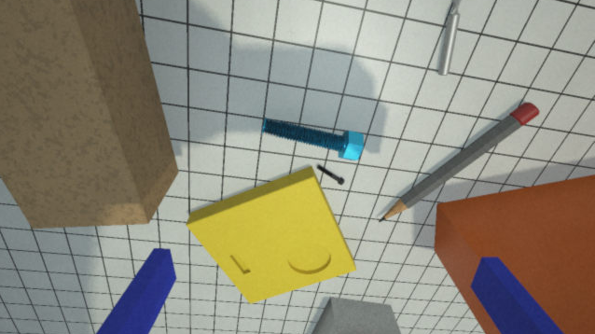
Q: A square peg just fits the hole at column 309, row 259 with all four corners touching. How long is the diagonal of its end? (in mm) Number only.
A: 31
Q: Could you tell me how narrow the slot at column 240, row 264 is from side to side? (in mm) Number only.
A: 6
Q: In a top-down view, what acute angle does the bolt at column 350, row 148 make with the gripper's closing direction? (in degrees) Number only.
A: 14
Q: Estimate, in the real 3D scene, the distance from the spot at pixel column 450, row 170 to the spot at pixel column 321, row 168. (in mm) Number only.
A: 80
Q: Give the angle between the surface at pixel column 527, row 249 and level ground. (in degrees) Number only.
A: 90
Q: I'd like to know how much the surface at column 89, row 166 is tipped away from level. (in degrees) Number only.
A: 0
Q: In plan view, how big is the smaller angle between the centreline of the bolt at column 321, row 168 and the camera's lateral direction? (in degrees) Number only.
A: 36
